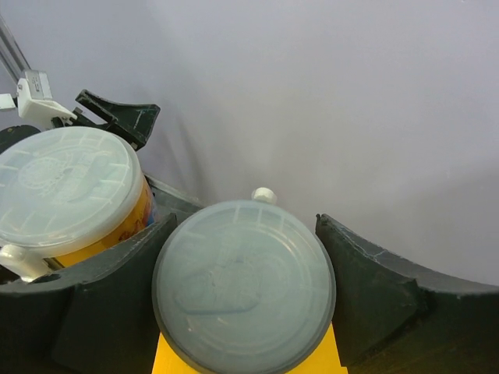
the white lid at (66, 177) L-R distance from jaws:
77 millimeters left
